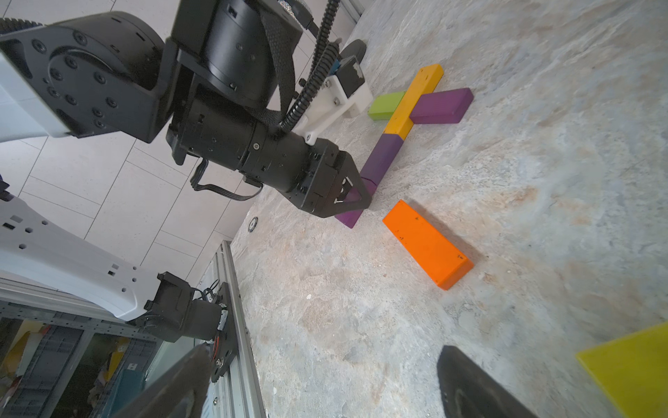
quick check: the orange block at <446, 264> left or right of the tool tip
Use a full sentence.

Compared with the jaws, the orange block at <446, 264> is off to the right.

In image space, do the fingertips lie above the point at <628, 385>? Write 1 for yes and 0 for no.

1.

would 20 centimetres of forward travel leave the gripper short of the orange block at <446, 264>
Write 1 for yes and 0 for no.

0

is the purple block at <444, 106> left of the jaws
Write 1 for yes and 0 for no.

0

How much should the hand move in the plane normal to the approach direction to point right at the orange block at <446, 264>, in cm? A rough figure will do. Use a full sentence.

To center the orange block at <446, 264> on the tool axis, the gripper moves 9 centimetres to the right and 2 centimetres down.

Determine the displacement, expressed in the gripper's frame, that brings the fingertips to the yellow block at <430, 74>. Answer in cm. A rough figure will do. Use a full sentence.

The fingertips will meet the yellow block at <430, 74> after a gripper-frame move of 13 centimetres to the right, 11 centimetres up and 27 centimetres forward.

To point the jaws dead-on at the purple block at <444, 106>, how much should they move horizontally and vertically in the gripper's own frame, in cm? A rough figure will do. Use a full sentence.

To line the gripper up with the purple block at <444, 106> in its own frame, it should move 13 centimetres to the right and 8 centimetres up.

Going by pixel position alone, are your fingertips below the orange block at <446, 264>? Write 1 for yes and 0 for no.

1.

